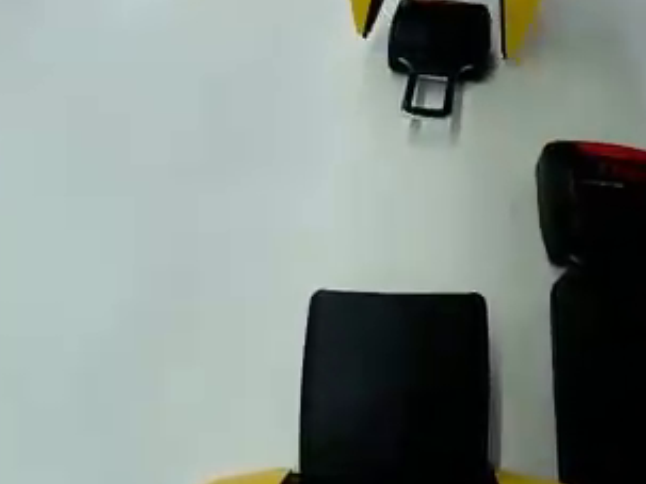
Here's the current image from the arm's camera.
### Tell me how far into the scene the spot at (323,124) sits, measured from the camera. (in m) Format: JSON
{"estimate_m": 0.199}

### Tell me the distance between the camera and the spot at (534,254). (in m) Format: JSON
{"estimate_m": 0.148}

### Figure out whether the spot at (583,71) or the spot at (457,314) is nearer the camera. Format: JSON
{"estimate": "spot at (457,314)"}

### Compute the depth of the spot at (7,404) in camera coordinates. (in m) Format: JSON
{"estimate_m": 0.151}

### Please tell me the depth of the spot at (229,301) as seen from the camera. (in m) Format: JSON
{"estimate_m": 0.158}

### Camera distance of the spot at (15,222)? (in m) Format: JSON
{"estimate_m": 0.206}

